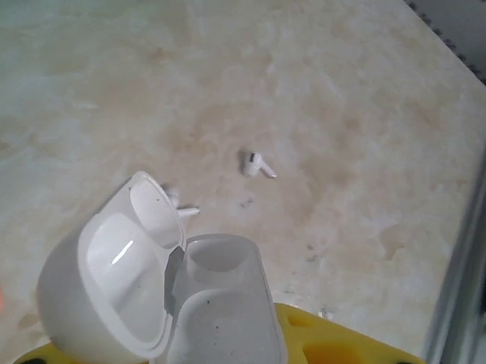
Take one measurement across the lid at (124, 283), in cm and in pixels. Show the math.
Real size ≈ 2.4 cm
Edge pixels: (76, 231), (169, 332)
Size in pixels = √((169 - 76)² + (332 - 231)²) = 137 px
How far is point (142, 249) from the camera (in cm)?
7.3
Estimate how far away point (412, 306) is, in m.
0.35
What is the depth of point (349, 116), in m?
0.40
